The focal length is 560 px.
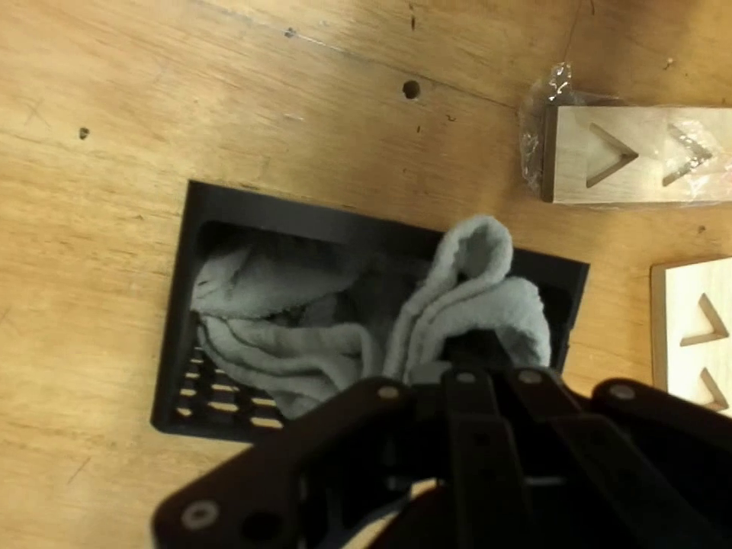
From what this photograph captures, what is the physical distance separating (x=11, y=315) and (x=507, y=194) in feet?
0.89

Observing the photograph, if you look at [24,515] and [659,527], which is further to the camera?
[24,515]

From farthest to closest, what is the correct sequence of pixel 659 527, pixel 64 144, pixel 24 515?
pixel 24 515 → pixel 64 144 → pixel 659 527

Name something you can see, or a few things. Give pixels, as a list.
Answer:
- black holder (316,219)
- white towel (297,338)

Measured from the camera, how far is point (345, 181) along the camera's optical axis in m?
0.30

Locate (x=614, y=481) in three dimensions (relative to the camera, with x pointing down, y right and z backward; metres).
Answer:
(0.032, 0.039, -0.087)

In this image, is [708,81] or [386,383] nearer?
[386,383]

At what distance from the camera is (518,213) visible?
1.067ft

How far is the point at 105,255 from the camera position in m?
0.28

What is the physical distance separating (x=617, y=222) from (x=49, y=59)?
0.32 meters

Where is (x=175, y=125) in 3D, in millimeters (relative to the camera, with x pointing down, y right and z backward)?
(-75, -96, -282)

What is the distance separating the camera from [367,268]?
274 millimetres

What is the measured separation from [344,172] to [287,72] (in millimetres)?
59

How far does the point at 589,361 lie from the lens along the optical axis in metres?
0.35

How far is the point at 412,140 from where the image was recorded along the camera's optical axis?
1.004 ft

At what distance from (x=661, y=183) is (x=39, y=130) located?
1.090 ft

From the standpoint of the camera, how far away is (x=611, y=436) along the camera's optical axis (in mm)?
98

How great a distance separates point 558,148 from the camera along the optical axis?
307 mm
